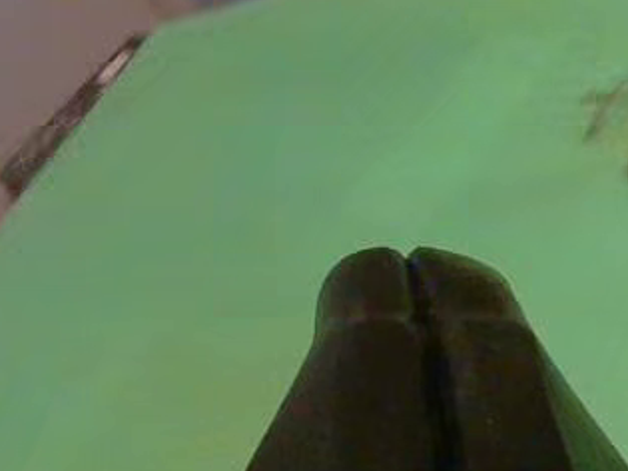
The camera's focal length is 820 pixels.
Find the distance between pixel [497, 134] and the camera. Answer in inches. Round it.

11 in.

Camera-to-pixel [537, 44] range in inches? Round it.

11 in.

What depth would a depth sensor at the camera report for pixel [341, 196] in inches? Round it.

12 in.

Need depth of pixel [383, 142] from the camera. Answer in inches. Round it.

12 in.

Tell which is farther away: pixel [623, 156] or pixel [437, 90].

Pixel [437, 90].

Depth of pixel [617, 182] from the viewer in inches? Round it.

9 in.

